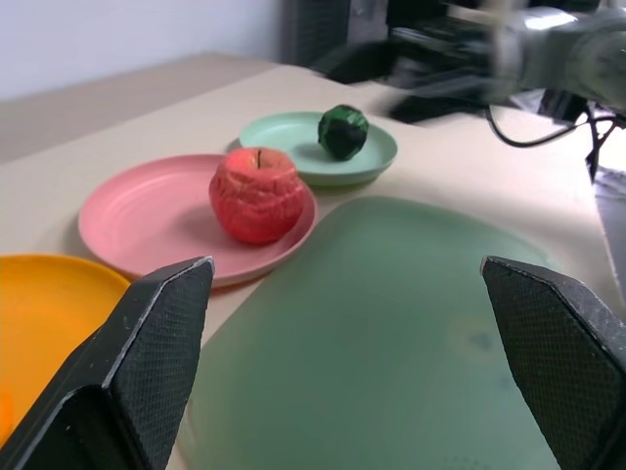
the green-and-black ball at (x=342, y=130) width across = 2.3 inches
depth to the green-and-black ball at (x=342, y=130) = 17.2 inches
